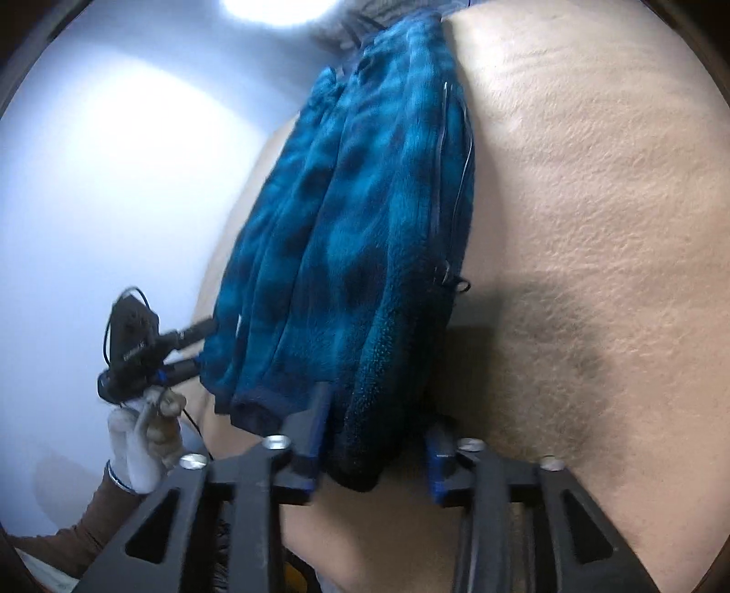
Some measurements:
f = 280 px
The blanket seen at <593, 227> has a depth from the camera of 3.2 in.
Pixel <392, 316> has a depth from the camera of 3.6 in.
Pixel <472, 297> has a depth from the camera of 4.6 in.
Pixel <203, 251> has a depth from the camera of 21.0 in.
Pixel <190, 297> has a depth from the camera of 20.6 in.
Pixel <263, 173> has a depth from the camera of 18.4 in.
